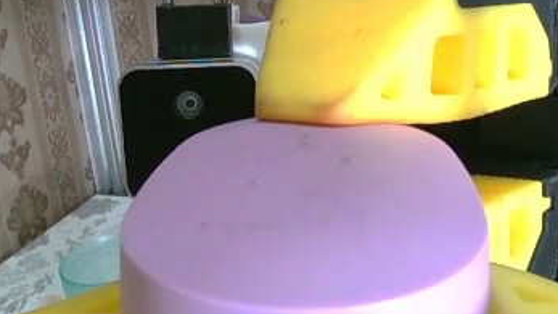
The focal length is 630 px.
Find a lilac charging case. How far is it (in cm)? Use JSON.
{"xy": [306, 264], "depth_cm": 5.7}
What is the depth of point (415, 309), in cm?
5.4
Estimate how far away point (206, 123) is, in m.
0.18
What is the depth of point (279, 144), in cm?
8.3
